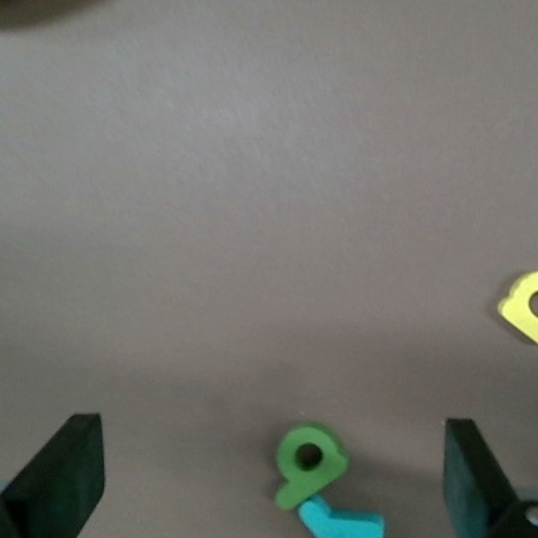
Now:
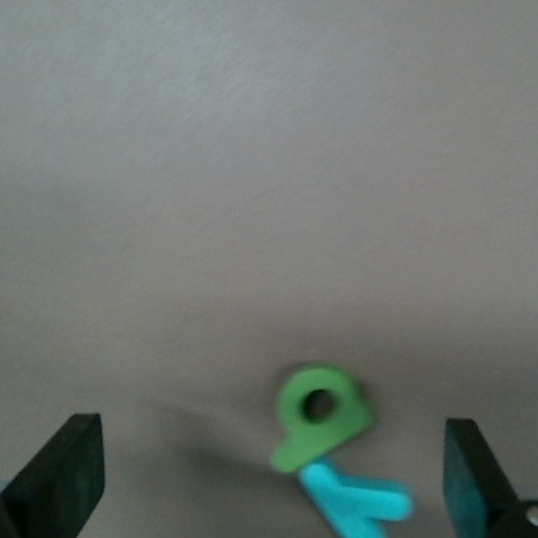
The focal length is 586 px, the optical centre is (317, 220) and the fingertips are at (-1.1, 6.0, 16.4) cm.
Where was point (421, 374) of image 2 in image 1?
[387, 427]
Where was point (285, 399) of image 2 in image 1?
[282, 451]
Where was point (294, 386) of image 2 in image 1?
[289, 441]
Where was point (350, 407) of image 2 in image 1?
[334, 456]
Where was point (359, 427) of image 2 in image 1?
[342, 471]
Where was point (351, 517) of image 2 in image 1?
out of view
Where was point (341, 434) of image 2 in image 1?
[328, 477]
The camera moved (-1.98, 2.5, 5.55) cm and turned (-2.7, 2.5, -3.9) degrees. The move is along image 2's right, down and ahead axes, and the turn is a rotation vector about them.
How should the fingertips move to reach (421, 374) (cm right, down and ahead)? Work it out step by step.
In image 1: (387, 427)
Lens distortion: small
Corrected for the turn = (387, 427) rotated by (2.7, -2.5, 3.9) degrees = (347, 399)
Disparity in x = 347 - 421 = -74 px
Pixels from centre = 347 - 317 = 30 px
Depth = (focal length * move right - pixels from centre * move ahead) / disparity = (586 * (-1.98) - 30 * 5.55) / (-74) = (-1160.28 - 166.5) / (-74) = -1326.78 / (-74) = 17.9 cm
Right of the camera = (x - centre x) * depth / focal length = (421 - 317) * 17.9 / 586 = 3.2 cm
Down from the camera = (y - centre y) * depth / focal length = (374 - 220) * 17.9 / 586 = 4.7 cm
From the fingertips = (right, down, depth) - fingertips = (3.2, 4.7, 17.9) - (-1.1, 6.0, 16.4) = (4.3, -1.3, 1.5) cm
If I closed now, would that point be between the fingertips? no
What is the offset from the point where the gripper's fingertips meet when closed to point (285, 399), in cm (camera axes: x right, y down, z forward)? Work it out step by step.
In image 1: (282, 451)
Lens distortion: small
Corrected for the turn = (282, 451) rotated by (2.7, -2.5, 3.9) degrees = (243, 417)
Disparity in x = 243 - 285 = -42 px
Pixels from centre = 243 - 317 = -74 px
Depth = (focal length * move right - pixels from centre * move ahead) / disparity = (586 * (-1.98) - (-74) * 5.55) / (-42) = (-1160.28 - (-410.7)) / (-42) = -749.58 / (-42) = 17.8 cm
Right of the camera = (x - centre x) * depth / focal length = (285 - 317) * 17.8 / 586 = -1.0 cm
Down from the camera = (y - centre y) * depth / focal length = (399 - 220) * 17.8 / 586 = 5.4 cm
From the fingertips = (right, down, depth) - fingertips = (-1.0, 5.4, 17.8) - (-1.1, 6.0, 16.4) = (0.1, -0.6, 1.4) cm
If I closed now, would that point be between the fingertips? maybe
